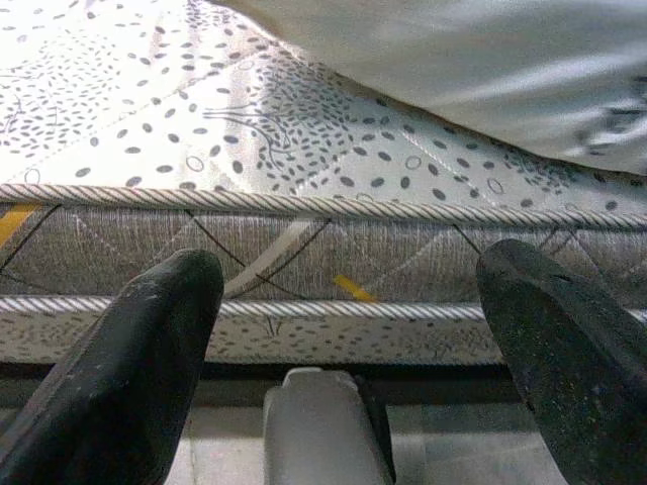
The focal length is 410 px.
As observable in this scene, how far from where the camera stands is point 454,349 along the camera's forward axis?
0.324 m

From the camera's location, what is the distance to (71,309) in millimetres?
246

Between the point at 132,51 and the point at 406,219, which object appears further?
the point at 132,51

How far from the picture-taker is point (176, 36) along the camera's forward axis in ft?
0.879

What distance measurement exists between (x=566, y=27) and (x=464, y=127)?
0.091 meters

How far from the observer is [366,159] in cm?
23.0

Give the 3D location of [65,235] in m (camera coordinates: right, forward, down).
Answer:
(-0.135, 0.209, -0.004)

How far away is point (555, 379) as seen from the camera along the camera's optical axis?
6.9 cm

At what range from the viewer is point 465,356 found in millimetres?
344

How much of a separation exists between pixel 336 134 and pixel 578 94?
12.0cm

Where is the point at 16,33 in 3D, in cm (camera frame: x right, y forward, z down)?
(-19.5, 25.6, -13.2)

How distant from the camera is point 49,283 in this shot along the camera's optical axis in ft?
0.748

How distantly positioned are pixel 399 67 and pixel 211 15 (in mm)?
151

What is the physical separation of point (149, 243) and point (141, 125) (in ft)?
0.222

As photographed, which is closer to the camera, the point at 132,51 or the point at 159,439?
the point at 159,439

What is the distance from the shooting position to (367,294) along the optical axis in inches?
9.53

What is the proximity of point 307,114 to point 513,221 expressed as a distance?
131mm

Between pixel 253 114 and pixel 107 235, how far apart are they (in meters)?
0.104

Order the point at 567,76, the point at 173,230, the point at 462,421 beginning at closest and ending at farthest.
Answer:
the point at 567,76 < the point at 173,230 < the point at 462,421

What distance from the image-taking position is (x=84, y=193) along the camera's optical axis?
0.666 feet

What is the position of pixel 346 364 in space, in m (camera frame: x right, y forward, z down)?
(0.017, 0.369, 0.108)

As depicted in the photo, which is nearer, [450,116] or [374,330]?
[450,116]

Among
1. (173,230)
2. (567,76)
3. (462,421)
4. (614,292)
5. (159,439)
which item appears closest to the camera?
(159,439)
